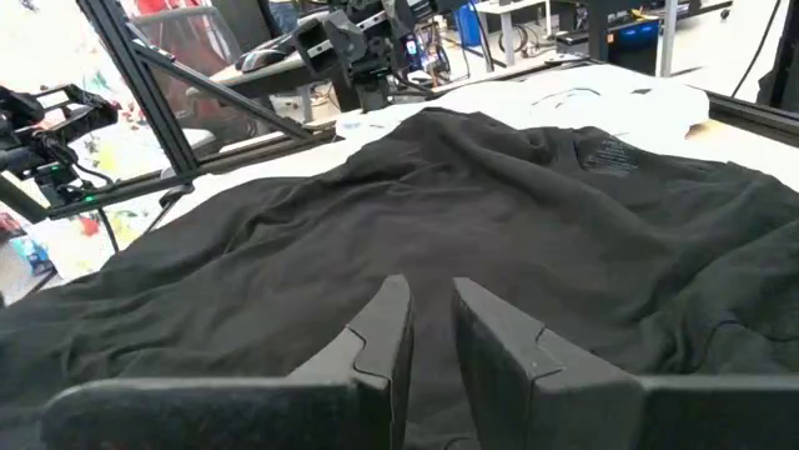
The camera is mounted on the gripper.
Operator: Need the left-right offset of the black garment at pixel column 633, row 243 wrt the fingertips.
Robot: 15.4 cm right
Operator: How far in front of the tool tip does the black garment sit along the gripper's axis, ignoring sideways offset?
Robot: 16.1 cm
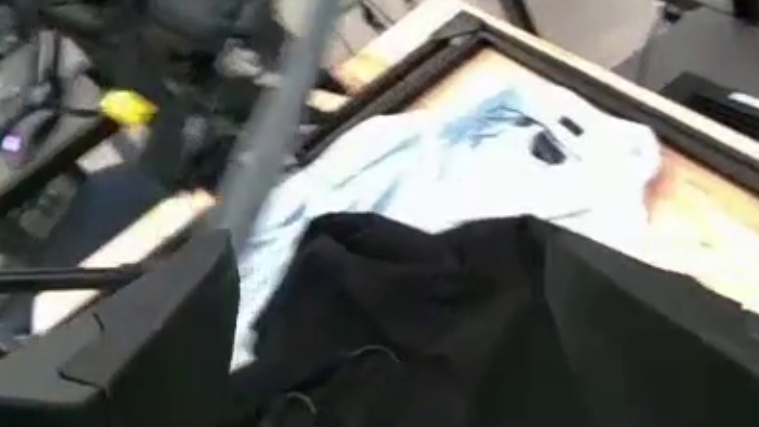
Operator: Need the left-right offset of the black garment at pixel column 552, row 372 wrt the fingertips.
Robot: 14.4 cm right
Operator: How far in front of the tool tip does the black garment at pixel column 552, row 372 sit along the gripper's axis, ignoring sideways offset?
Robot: 27.3 cm
